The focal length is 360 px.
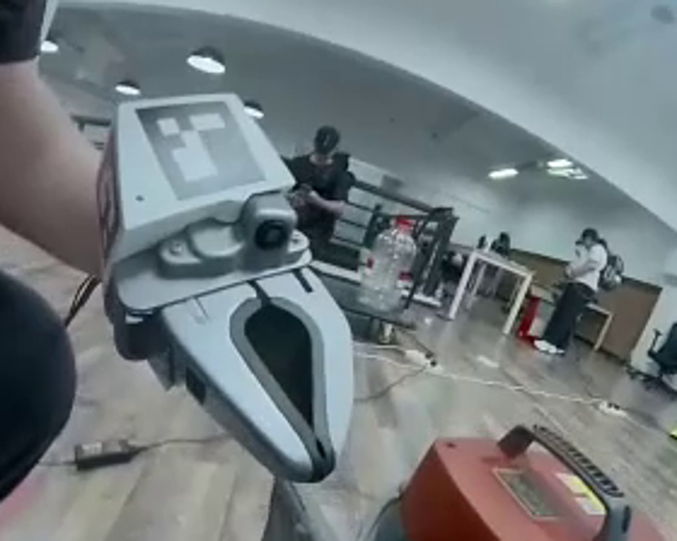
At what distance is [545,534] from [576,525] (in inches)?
2.04

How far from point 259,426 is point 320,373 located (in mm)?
47

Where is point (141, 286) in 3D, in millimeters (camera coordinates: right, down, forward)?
(-98, 4, 181)

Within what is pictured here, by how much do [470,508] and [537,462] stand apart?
0.144 m

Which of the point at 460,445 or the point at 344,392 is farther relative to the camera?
the point at 460,445

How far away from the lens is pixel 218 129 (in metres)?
0.216

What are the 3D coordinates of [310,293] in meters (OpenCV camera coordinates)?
(-0.017, 0.013, 0.221)

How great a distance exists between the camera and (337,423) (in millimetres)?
176

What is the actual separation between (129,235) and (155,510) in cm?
71.5

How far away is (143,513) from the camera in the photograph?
60.3 centimetres

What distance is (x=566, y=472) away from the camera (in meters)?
0.299

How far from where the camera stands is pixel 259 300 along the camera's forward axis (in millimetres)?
206

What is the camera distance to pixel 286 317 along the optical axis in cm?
21.1

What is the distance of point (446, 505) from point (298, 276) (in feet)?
0.705

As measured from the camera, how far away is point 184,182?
7.65 inches

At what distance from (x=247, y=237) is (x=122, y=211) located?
0.211 feet

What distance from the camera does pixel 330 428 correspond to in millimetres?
171

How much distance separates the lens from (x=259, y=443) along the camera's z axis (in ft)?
0.508

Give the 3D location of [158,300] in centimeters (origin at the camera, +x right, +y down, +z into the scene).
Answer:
(-8.9, 1.1, 18.0)

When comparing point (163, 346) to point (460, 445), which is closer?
point (163, 346)
